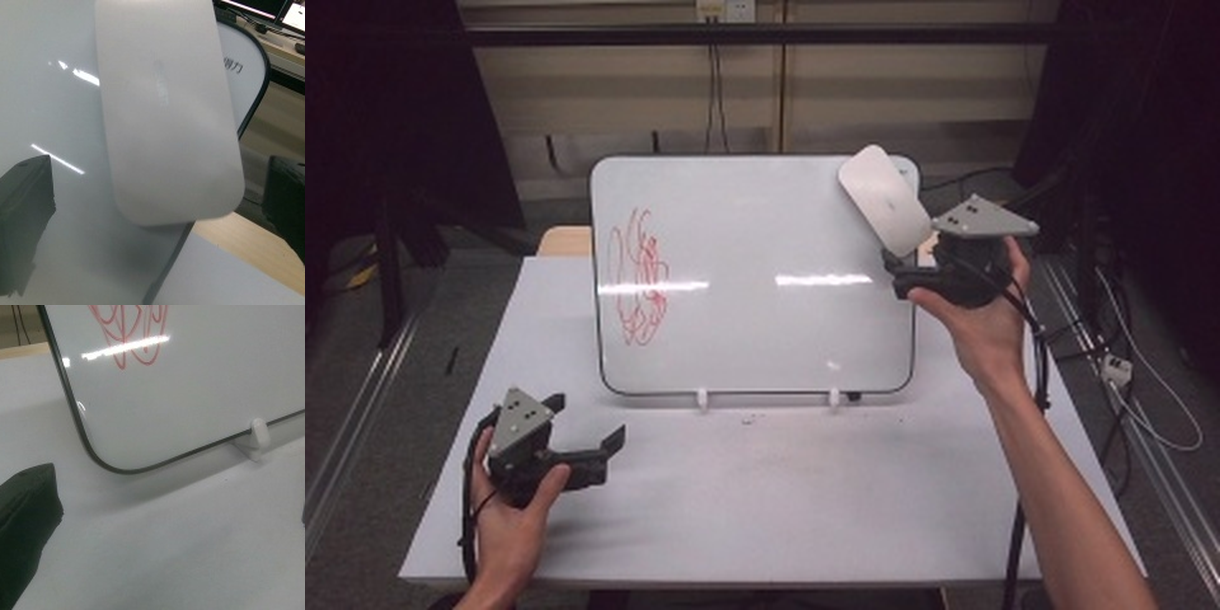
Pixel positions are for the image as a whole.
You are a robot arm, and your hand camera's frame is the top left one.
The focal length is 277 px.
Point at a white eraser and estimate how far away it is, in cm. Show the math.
Position in the image: (164, 115)
Endpoints: (103, 115), (230, 99)
Span in the image = sqrt((230 - 103)**2 + (115 - 99)**2) = 128 px
Actual span ~ 6.7 cm
Distance = focal length * actual span / span in the image = 277 * 6.7 / 128 = 14.5 cm
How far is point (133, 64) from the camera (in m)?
0.15
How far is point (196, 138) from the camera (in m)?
0.14
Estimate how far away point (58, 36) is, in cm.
18.0
